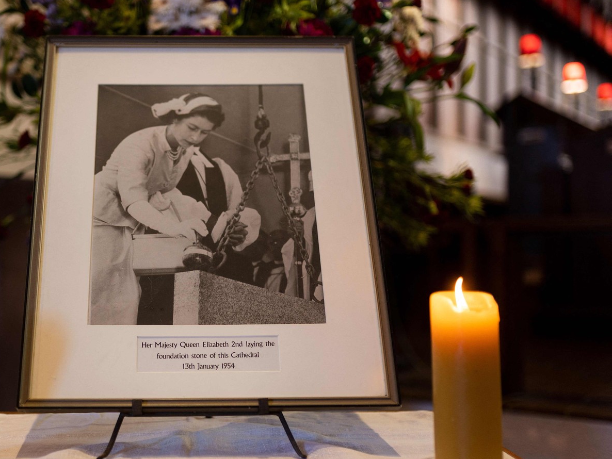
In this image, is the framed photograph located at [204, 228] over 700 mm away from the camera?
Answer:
Yep.
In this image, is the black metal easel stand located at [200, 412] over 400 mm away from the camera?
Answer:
Yep.
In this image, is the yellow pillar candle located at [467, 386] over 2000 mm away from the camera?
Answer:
Nope.
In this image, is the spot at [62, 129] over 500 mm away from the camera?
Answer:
Yep.
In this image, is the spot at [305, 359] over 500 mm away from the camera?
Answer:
Yep.
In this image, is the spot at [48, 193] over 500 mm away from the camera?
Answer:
Yep.
